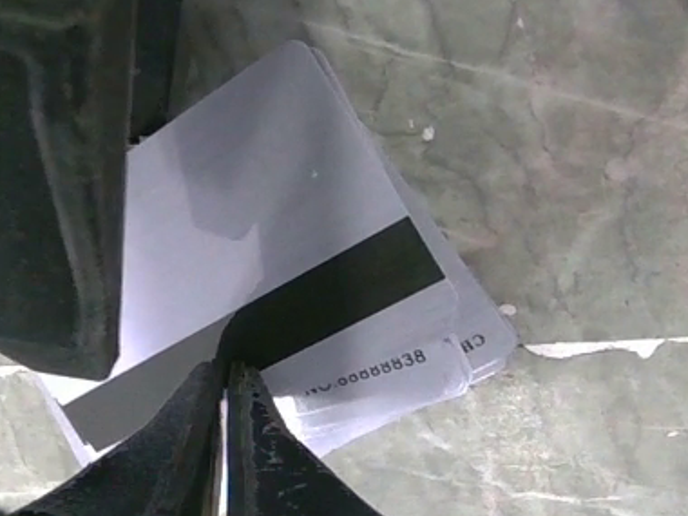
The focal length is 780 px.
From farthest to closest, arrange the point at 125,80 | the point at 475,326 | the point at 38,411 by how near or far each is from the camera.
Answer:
1. the point at 38,411
2. the point at 475,326
3. the point at 125,80

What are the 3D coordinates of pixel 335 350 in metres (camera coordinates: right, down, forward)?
(-0.002, 0.018, 0.153)

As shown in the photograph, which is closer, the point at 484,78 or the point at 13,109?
the point at 13,109

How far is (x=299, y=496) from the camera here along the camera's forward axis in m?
0.082

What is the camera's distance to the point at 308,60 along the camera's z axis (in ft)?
0.446

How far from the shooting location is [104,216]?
72 millimetres

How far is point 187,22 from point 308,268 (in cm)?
5.1

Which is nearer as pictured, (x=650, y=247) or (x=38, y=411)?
(x=650, y=247)

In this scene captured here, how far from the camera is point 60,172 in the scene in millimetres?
61

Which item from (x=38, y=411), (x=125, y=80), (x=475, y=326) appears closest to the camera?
(x=125, y=80)

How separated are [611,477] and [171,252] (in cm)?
9.7

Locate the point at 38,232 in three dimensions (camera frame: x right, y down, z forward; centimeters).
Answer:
(-3.4, -0.3, 8.5)

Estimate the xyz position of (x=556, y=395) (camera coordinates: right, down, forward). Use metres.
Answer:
(0.041, 0.027, 0.155)

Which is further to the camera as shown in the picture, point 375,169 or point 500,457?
point 500,457

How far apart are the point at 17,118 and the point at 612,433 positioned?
0.416ft

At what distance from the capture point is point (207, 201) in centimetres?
14.7

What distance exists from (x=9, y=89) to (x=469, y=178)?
92mm

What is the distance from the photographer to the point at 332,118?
13.8cm

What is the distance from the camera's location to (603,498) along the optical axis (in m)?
0.161

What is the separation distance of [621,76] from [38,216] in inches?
3.84

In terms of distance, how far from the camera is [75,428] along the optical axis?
167mm

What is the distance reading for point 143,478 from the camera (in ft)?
0.282

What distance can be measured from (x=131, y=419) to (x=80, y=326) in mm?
71
